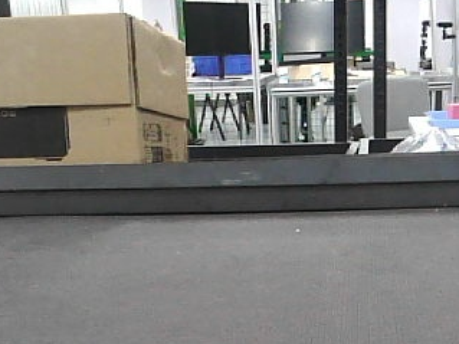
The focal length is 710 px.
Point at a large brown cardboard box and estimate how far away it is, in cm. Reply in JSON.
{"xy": [26, 89], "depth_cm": 103.5}
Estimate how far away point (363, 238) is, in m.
0.864
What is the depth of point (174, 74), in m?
1.171
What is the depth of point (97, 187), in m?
1.038
